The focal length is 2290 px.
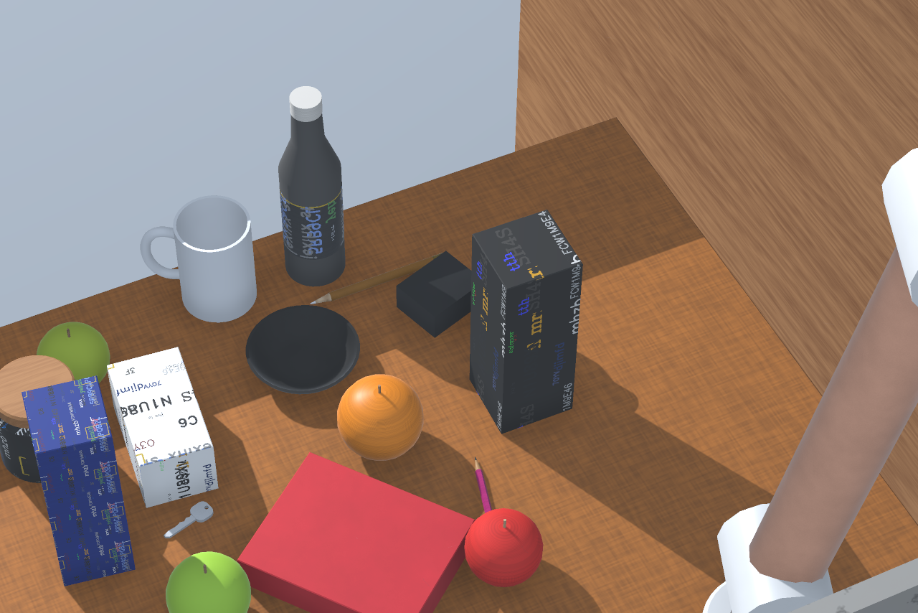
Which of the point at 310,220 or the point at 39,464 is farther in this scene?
the point at 310,220

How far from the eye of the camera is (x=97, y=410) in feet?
6.30

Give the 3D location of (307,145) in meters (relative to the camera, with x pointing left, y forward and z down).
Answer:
(0.142, 2.141, -0.150)

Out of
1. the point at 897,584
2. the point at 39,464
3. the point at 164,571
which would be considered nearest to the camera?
the point at 897,584

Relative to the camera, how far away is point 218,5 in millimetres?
2405

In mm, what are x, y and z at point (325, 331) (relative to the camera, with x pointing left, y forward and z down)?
(130, 2222, 25)

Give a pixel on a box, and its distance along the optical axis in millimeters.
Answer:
[163,427], 2075 millimeters

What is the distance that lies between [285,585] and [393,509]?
0.12 m

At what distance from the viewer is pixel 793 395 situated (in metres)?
2.19

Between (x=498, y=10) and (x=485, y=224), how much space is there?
0.37 m

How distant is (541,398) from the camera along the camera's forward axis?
2140 millimetres

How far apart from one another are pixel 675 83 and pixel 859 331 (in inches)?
82.66

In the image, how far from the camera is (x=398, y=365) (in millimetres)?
2208

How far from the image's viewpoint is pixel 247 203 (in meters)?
2.64

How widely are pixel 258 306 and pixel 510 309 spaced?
33.8 cm

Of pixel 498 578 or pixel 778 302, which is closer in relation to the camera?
pixel 498 578

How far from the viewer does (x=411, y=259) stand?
7.534 feet

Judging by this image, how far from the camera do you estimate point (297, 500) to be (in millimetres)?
2059

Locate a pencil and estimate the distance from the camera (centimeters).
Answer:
(482,487), 210.6 centimeters
